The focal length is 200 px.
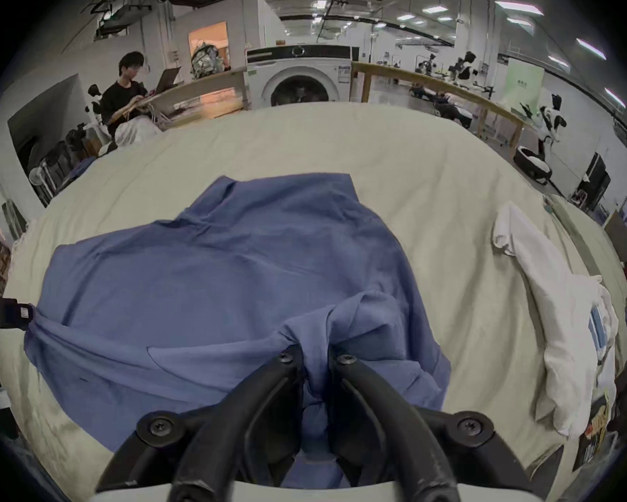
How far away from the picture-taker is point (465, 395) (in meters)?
0.107

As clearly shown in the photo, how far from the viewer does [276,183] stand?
0.729 ft

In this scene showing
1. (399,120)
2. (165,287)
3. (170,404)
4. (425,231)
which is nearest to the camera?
(170,404)

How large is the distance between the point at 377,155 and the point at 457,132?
46.0 cm

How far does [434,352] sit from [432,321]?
0.034 m

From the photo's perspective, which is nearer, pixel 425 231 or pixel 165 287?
pixel 165 287

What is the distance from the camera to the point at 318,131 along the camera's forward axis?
0.391 meters

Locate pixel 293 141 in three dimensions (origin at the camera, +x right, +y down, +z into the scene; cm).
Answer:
(-3.9, -21.2, 35.7)

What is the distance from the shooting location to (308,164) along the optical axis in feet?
0.975

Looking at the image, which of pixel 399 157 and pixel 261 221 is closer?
pixel 261 221

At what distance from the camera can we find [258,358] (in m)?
0.114

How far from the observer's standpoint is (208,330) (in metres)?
0.151

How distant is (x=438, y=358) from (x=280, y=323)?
127 mm

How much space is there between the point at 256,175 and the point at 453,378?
336mm

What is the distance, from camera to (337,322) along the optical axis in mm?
106

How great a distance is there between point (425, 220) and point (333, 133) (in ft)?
0.906

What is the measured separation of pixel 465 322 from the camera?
0.146 metres

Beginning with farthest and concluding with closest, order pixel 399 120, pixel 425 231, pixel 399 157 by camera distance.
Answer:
pixel 399 120
pixel 399 157
pixel 425 231

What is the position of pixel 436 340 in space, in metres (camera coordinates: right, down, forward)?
(0.104, 0.074, 0.140)

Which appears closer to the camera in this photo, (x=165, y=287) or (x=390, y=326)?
(x=390, y=326)

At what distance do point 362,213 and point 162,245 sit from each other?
0.773 feet

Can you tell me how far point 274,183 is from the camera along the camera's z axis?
22.1 centimetres

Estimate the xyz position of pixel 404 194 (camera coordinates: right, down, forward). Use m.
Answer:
(0.123, -0.077, 0.252)
